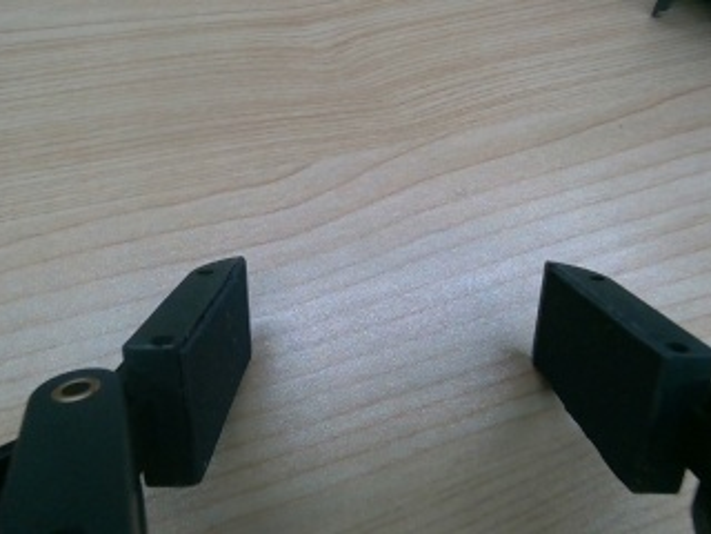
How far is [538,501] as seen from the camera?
9.9 centimetres

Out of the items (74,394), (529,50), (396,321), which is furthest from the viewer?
(529,50)

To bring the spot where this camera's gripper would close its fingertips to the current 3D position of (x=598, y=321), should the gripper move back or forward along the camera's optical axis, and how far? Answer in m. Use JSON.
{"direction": "back", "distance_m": 0.037}

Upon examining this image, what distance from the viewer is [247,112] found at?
0.15 metres

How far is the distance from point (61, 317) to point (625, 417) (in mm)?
118

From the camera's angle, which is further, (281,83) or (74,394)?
(281,83)

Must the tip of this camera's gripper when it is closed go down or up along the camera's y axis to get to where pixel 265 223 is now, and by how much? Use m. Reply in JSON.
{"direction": "up", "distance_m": 0.019}

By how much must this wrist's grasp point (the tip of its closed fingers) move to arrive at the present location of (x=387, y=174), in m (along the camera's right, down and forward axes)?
(0.002, -0.034, 0.024)

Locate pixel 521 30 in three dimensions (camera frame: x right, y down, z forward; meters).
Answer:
(0.058, -0.083, 0.170)

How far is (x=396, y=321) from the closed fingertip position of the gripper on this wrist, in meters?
0.007

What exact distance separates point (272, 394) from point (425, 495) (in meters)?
0.04

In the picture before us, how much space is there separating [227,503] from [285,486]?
0.039 feet

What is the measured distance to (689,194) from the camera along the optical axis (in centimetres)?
13.8

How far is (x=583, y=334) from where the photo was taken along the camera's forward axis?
8.1 centimetres

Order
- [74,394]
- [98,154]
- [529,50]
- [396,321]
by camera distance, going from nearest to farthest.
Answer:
[74,394] < [396,321] < [98,154] < [529,50]

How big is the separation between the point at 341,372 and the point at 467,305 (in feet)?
0.12

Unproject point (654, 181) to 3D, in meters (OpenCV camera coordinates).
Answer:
(0.086, -0.025, 0.140)

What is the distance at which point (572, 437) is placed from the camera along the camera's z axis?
0.347ft

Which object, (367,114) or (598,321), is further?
(367,114)

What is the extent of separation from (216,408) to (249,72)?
116 mm

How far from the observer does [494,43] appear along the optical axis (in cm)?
16.6

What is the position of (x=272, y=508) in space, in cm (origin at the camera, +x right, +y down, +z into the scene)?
(-1.7, 4.8, 9.6)

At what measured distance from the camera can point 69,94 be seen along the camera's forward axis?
14.7cm

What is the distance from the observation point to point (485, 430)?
10.5cm

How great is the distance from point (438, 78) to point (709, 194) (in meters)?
0.09

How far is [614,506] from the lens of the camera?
3.91 inches

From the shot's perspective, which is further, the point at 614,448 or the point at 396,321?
the point at 396,321
